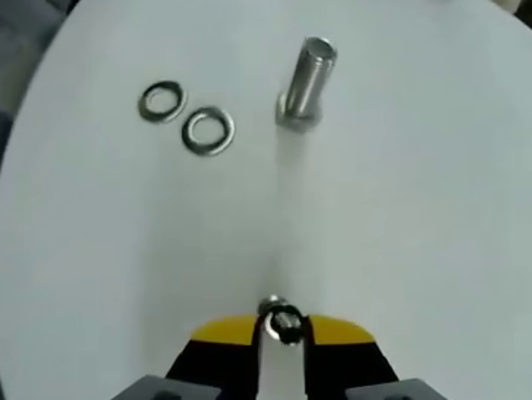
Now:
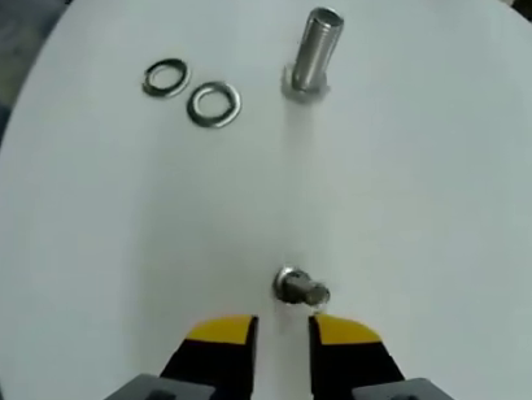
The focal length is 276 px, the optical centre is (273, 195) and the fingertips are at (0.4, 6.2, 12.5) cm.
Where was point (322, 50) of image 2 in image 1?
[315, 81]
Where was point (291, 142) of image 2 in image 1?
[284, 168]
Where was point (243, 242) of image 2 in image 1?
[235, 264]
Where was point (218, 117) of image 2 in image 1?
[212, 144]
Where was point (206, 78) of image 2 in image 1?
[202, 102]
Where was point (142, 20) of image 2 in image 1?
[139, 36]
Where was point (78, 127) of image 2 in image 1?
[77, 149]
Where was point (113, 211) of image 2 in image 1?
[112, 233]
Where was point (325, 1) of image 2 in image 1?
[321, 22]
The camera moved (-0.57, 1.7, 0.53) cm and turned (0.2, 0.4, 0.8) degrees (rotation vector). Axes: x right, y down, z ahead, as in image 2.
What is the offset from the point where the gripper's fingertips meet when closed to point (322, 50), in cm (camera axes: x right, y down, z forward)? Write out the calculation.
In image 1: (315, 81)
Lens distortion: too large to triangulate
Depth ≈ 13.2 cm
Right of the camera ≈ 2.6 cm
Down from the camera ≈ -7.8 cm
From the fingertips = (right, down, depth) - fingertips = (2.6, -7.8, 13.2) - (0.4, 6.2, 12.5) = (2.2, -14.0, 0.7) cm
Would closing now pinch that exact spot? no
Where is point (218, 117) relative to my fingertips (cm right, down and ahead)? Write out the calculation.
In image 1: (212, 144)
Lens distortion: small
Corrected for the turn = (212, 144) rotated by (-0.2, -0.4, -0.8) degrees = (209, 146)
Disparity in y = 146 - 117 = 29 px
Pixels from centre = 146 - 195 = -49 px
Depth = (focal length * move down - pixels from centre * move ahead) / disparity = (276 * 1.7 - (-49) * 0.53) / 29 = (469.2 - (-25.97)) / 29 = 495.17 / 29 = 17.1 cm
Right of the camera ≈ -3.6 cm
Down from the camera ≈ -5.0 cm
From the fingertips = (right, down, depth) - fingertips = (-3.6, -5.0, 17.1) - (0.4, 6.2, 12.5) = (-4.0, -11.2, 4.6) cm
Would closing now pinch that exact spot? no
